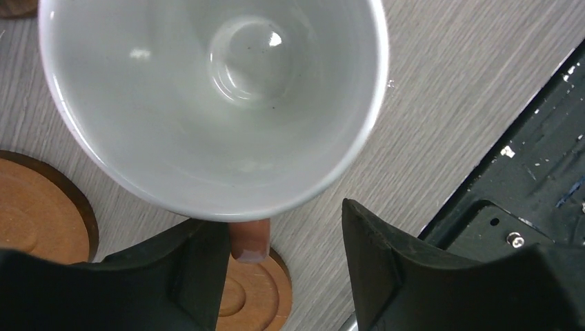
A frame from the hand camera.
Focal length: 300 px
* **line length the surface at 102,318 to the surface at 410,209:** 20 centimeters
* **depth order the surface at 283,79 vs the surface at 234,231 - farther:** The surface at 283,79
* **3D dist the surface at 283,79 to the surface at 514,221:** 19 centimeters
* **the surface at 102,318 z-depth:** 5 centimeters
